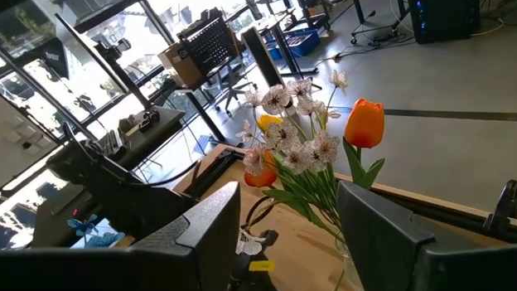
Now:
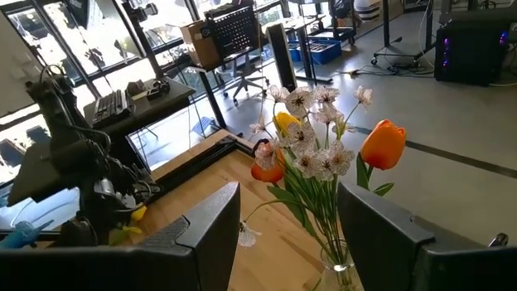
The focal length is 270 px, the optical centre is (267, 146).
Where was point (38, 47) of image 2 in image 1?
[27, 107]
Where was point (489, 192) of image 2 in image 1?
[497, 141]
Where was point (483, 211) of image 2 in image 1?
[496, 161]
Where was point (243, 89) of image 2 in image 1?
[233, 99]
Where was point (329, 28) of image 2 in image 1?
[302, 19]
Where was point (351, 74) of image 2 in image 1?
[334, 58]
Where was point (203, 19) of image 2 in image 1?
[177, 41]
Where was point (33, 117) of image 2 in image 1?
[39, 175]
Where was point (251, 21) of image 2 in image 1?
[224, 31]
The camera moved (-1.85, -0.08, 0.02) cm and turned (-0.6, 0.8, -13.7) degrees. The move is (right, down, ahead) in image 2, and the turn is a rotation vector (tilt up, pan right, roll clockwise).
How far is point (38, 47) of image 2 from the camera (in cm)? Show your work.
In image 1: (27, 107)
Lens distortion: small
Corrected for the turn = (27, 107) rotated by (0.6, -0.8, 13.7) degrees = (36, 47)
Shift in x = 36 − 38 = -2 px, too small to triangulate
Depth by eye ≈ 281.6 cm
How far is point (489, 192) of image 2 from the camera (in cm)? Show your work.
In image 1: (497, 141)
Lens distortion: small
Corrected for the turn = (497, 141) rotated by (0.6, -0.8, 13.7) degrees = (485, 192)
Shift in x = 485 − 489 = -4 px, too small to triangulate
Depth by eye ≈ 146.6 cm
